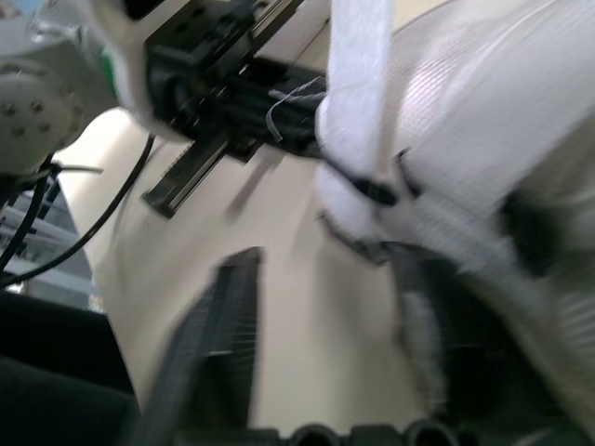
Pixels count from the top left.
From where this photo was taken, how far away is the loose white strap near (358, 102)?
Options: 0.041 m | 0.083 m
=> 0.083 m
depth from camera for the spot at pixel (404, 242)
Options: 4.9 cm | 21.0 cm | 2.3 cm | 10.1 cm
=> 10.1 cm
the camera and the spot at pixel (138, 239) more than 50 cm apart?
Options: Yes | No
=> No
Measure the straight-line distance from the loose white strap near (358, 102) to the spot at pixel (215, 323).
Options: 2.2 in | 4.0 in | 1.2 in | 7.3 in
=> 2.2 in
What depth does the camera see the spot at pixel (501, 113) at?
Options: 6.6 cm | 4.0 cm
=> 6.6 cm
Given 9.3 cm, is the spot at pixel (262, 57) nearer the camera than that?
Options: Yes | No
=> No
